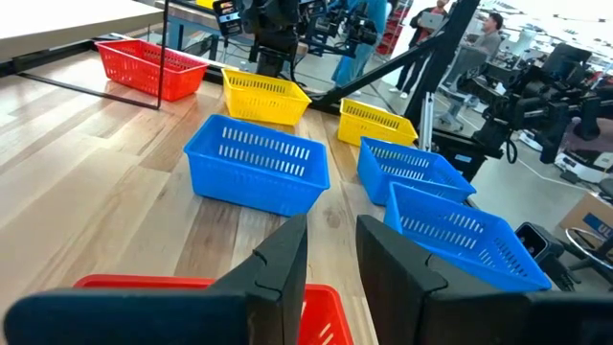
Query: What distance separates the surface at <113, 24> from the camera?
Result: The surface at <113, 24> sits about 30.0 cm away.
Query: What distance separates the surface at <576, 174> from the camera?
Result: The surface at <576, 174> sits about 295.2 cm away.
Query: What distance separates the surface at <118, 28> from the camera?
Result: The surface at <118, 28> sits about 31.2 cm away.
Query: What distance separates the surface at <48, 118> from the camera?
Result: The surface at <48, 118> sits about 38.8 cm away.
